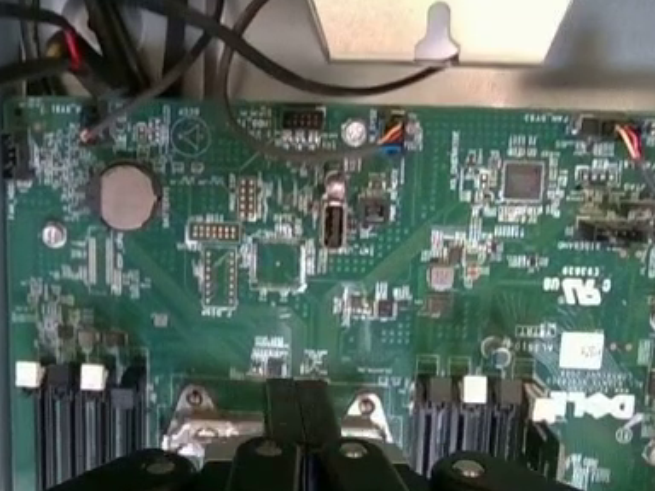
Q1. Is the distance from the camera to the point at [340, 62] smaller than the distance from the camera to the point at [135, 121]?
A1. Yes.

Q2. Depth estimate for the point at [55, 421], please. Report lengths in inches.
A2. 8.6 in.

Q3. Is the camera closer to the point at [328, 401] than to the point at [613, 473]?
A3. Yes.

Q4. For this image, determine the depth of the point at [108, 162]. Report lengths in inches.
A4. 8.1 in.

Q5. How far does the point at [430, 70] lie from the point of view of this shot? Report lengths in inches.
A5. 8.6 in.

